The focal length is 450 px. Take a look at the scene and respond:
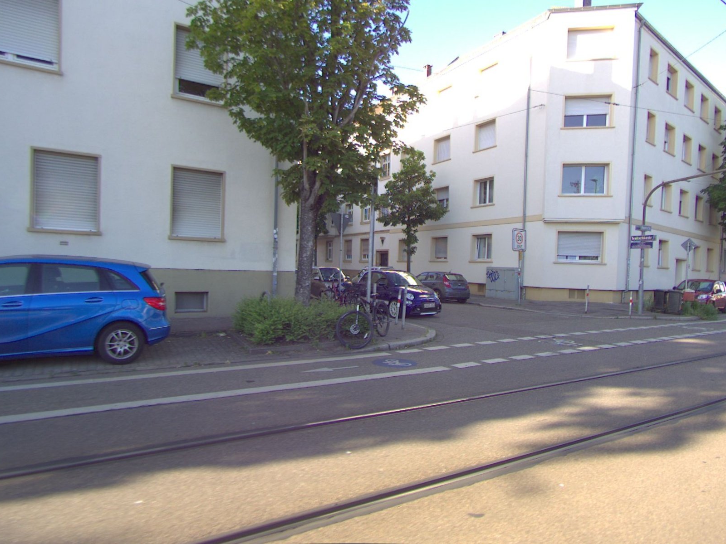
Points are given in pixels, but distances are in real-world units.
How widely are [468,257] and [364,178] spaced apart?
1863 cm

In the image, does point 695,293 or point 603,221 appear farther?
point 603,221

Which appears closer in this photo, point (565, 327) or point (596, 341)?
point (596, 341)

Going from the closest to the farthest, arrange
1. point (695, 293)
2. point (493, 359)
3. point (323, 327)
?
point (493, 359), point (323, 327), point (695, 293)

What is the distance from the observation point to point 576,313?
1607 centimetres

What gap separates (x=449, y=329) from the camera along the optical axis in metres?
10.7

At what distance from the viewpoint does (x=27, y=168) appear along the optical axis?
8.99m

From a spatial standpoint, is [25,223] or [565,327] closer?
[25,223]

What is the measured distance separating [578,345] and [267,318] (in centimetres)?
615

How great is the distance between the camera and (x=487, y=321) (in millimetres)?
12270

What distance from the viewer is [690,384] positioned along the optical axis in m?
6.30

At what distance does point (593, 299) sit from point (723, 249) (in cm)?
2341

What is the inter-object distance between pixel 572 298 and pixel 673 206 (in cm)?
1152

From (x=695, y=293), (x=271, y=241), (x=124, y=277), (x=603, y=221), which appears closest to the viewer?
(x=124, y=277)

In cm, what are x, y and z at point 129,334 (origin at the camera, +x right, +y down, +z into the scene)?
(-361, 93, 684)

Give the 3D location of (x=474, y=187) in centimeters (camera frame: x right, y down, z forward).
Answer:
(670, -487, 2699)

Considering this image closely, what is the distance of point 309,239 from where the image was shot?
921cm

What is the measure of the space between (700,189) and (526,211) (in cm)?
1433

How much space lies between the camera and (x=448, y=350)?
26.2 feet

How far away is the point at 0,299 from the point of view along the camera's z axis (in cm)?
599

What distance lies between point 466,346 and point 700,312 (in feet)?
48.1

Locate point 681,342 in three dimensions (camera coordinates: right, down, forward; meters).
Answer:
(6.94, 1.48, 9.86)

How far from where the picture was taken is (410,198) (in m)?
26.3
